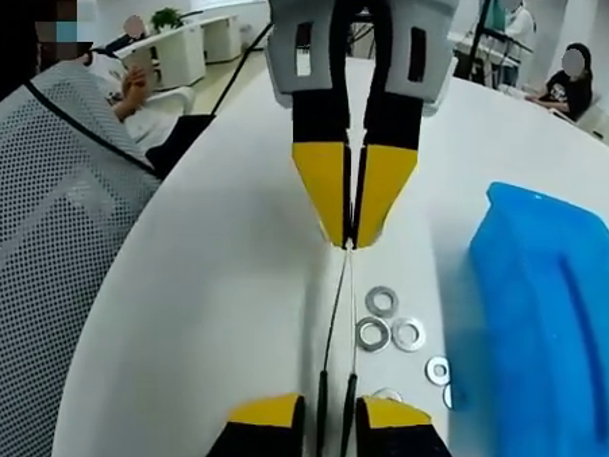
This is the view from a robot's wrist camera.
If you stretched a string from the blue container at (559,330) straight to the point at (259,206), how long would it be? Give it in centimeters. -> About 22.9 centimeters.
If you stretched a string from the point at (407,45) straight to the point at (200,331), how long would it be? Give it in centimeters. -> About 16.6 centimeters.
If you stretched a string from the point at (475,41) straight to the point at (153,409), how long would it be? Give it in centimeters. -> About 216.8 centimeters.
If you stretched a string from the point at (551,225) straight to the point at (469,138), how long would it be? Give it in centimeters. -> About 18.3 centimeters.
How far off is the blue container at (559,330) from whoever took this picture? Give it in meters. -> It's about 0.123 meters away.
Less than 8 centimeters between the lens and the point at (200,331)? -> nope
